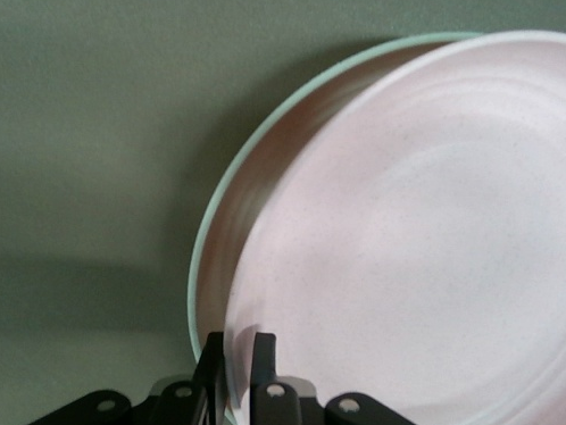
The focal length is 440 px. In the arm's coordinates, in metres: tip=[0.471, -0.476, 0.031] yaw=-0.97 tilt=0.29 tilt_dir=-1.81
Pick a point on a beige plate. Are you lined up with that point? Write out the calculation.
Beige plate: at (224, 223)
Spot straight below the gripper: (241, 377)
Offset right in the picture ≈ -0.001 m
Offset up in the picture ≈ 0.053 m
Picture right, in the arm's axes = (cos(yaw), sin(yaw)) = (cos(-0.97), sin(-0.97)) = (0.565, -0.825)
Picture up, in the arm's axes = (-sin(yaw), cos(yaw)) = (0.825, 0.565)
Move = offset right × picture right + offset up × picture up = -0.001 × (0.565, -0.825) + 0.053 × (0.825, 0.565) = (0.043, 0.031) m
Target = tip + move = (0.471, -0.476) + (0.043, 0.031) = (0.514, -0.445) m
Distance to move = √(0.043² + 0.031²) = 0.053 m
Lined up (within 0.02 m)? 0.053 ≥ 0.02, so no
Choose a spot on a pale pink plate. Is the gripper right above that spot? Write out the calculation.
Pale pink plate: at (437, 252)
Spot straight below the gripper: (241, 377)
Offset right in the picture ≈ 0.086 m
Offset up in the picture ≈ 0.034 m
Picture right, in the arm's axes = (cos(yaw), sin(yaw)) = (cos(-0.97), sin(-0.97)) = (0.565, -0.825)
Picture up, in the arm's axes = (-sin(yaw), cos(yaw)) = (0.825, 0.565)
Move = offset right × picture right + offset up × picture up = 0.086 × (0.565, -0.825) + 0.034 × (0.825, 0.565) = (0.077, -0.052) m
Target = tip + move = (0.471, -0.476) + (0.077, -0.052) = (0.548, -0.528) m
Distance to move = √(0.077² + (-0.052)²) = 0.093 m
Lined up (within 0.02 m)? 0.093 ≥ 0.02, so no
